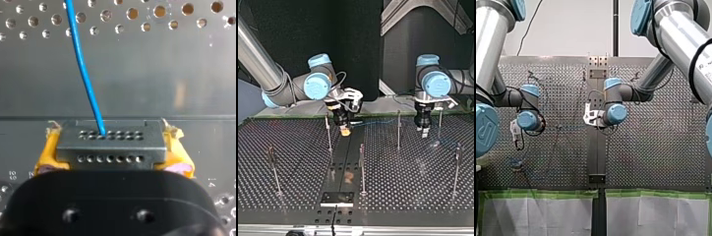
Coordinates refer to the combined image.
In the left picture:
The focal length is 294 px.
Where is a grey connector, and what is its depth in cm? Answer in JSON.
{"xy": [109, 140], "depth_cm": 12.3}
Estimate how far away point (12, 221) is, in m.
0.075
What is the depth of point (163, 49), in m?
0.222
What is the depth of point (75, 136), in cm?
12.6
